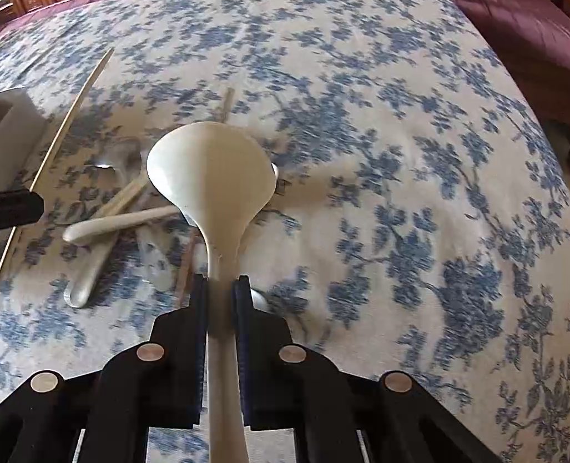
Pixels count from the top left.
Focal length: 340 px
From the viewpoint of this shot, is point (216,229) under 8 cm away?
no
Could you estimate how far point (285,36) is from the camera?
35.4 cm
How much greater is the camera distance to point (421,60) than to point (341,307)?
12.6 cm
Tell me how far into the scene point (42,334) sits, measured from the camera.
18.1 cm
Find the distance between point (255,361) and the camera.
8.3 cm
From the camera, how far is point (62,300)?
19.5 cm
What is the direct line distance between point (341,307) and point (255,361)?
11.5 cm
